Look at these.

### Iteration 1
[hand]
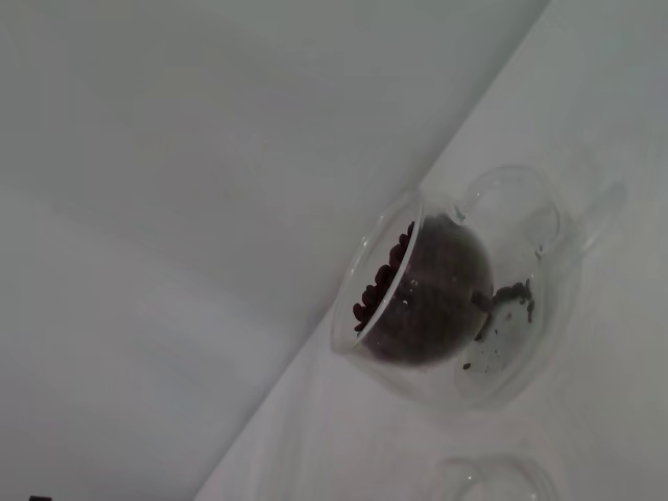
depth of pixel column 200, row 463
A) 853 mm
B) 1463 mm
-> A
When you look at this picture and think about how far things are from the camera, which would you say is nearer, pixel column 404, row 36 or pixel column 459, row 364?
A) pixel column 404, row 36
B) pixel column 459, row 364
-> B
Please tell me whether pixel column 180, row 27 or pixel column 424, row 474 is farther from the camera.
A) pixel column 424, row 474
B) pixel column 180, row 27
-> B

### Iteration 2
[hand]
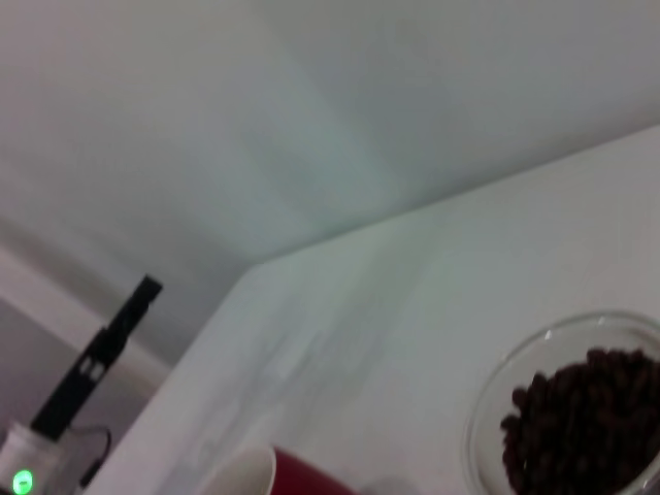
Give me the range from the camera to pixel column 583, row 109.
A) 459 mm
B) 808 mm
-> A

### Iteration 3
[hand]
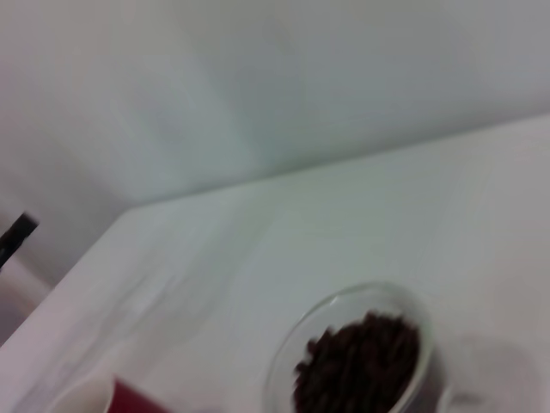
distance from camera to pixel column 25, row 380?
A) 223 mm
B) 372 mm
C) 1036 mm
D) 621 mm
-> D
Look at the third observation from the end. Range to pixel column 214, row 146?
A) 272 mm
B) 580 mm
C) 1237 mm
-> B
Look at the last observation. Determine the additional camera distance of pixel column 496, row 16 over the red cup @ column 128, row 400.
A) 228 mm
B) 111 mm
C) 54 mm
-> C
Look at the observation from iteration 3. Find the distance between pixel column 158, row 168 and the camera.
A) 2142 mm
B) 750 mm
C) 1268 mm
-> B
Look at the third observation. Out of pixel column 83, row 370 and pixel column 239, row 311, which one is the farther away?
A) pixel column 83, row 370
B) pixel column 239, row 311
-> A
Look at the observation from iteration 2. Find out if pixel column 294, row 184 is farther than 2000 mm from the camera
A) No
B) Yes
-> A
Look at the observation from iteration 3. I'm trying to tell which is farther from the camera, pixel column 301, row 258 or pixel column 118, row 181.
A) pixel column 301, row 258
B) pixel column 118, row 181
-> B
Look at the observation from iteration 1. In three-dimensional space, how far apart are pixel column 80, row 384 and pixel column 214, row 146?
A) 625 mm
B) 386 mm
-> B
